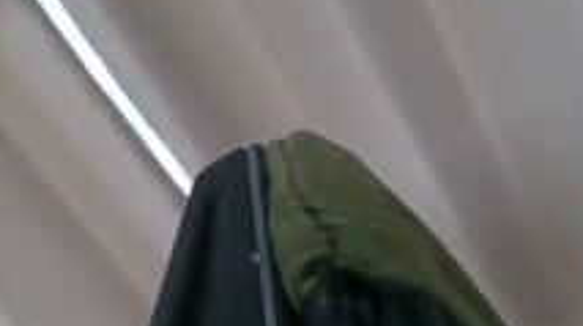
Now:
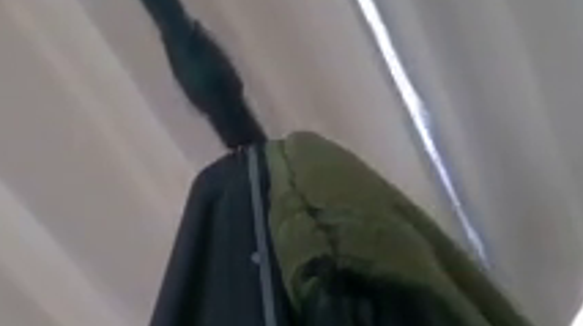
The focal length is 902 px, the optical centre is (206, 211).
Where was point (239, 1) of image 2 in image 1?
[57, 177]
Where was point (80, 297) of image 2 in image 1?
out of view
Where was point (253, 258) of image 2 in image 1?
on the gripper
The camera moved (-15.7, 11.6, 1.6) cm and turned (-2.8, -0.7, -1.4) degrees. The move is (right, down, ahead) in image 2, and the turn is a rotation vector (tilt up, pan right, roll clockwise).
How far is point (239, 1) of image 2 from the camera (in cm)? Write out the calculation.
In image 1: (57, 177)
Lens distortion: small
Without the rotation = (57, 177) rotated by (2.8, 0.7, 1.4) degrees = (69, 129)
Shift in x = 69 - 239 = -170 px
Pixels from centre = 69 - 206 = -137 px
Depth = (focal length * move right - pixels from centre * move ahead) / shift = (902 * (-15.7) - (-137) * 1.6) / (-170) = (-14161.4 - (-219.2)) / (-170) = -13942.2 / (-170) = 82.0 cm
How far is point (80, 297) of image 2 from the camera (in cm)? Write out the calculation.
In image 1: out of view, so can't triangulate
Depth: about 103.1 cm
